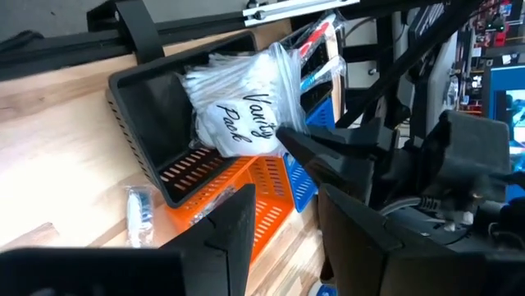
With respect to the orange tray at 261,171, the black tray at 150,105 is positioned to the left in the frame.
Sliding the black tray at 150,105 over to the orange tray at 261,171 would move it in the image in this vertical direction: down.
